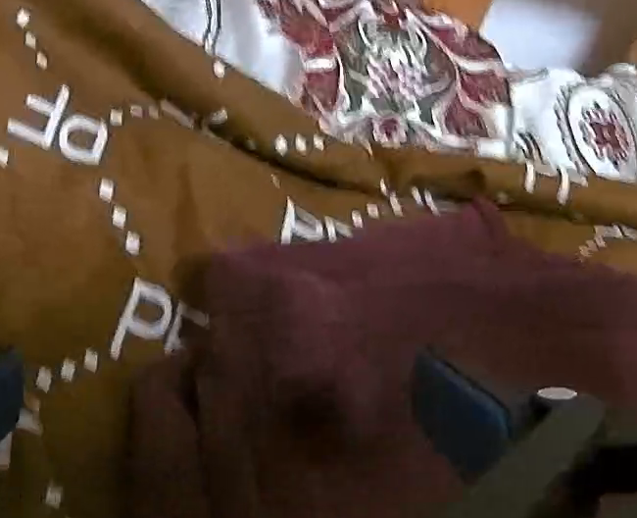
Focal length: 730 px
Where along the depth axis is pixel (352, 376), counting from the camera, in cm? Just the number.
21.4

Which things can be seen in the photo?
A maroon cloth, a brown cloth with white letters and dots, a white fabric with a red floral pattern, and parts of a gripper.

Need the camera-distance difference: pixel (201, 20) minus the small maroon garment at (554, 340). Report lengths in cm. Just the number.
5.4

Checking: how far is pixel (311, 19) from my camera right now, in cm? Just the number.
33.2

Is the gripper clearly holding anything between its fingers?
no, nothing clearly held

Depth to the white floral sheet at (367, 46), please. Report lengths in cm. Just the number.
35.3

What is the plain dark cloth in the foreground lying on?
a brown cloth with white lettering

